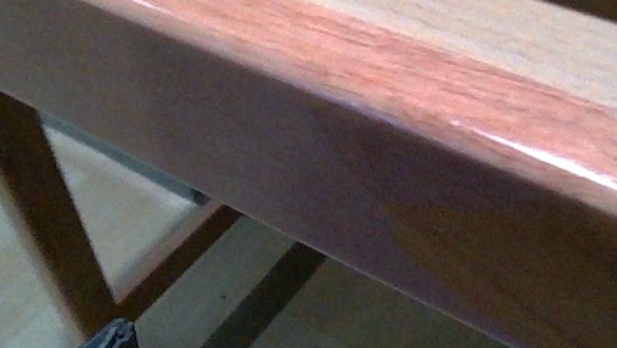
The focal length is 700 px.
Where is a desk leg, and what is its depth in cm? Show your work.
Pixel: (6, 135)
Endpoints: (4, 204), (59, 174)
Apparent size = √((59 - 4)² + (204 - 174)²) = 63 px
Physical size ≈ 5.3 cm
Distance from the camera = focal length × physical size / apparent size = 700 × 5.3 / 63 = 58.9 cm
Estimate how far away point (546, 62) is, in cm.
14.4
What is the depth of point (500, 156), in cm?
10.2
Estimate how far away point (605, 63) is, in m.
0.14
